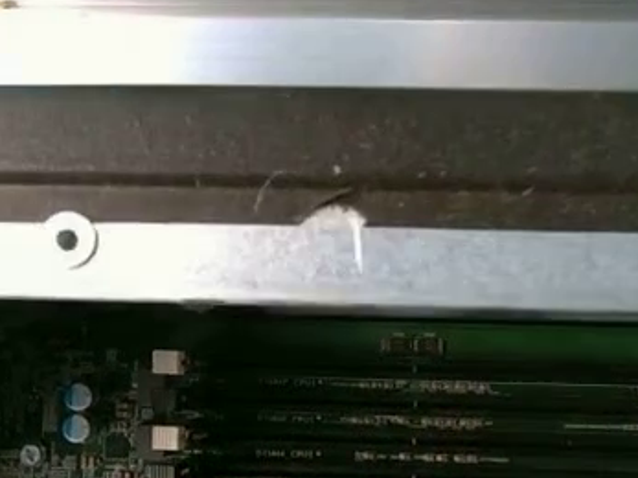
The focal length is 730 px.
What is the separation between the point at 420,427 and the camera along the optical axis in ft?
0.675

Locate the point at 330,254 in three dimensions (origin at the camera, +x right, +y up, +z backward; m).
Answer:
(0.001, -0.001, -0.063)

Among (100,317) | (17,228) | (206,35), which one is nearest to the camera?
(17,228)

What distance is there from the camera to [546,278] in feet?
0.211

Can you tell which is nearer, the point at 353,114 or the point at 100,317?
the point at 353,114

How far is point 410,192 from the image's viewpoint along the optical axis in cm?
6.4

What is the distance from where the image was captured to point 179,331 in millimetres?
206

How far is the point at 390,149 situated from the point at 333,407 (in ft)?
0.498

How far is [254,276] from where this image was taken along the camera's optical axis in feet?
0.205

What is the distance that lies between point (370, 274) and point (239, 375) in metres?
0.148

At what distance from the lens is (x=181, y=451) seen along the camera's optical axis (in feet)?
0.642

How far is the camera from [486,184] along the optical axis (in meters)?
0.064

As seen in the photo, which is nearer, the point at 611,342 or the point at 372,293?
the point at 372,293

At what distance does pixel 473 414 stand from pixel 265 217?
16.0 centimetres

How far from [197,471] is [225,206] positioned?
153 mm

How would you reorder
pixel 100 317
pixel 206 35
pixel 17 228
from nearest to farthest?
pixel 17 228
pixel 100 317
pixel 206 35

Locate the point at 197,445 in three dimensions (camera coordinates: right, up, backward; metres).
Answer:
(-0.034, -0.058, -0.198)

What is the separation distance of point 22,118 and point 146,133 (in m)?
0.011

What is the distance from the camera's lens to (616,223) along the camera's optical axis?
65mm

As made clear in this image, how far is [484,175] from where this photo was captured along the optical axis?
0.064 m

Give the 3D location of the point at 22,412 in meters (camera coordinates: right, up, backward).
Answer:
(-0.086, -0.050, -0.199)

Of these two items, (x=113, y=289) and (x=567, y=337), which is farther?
(x=567, y=337)
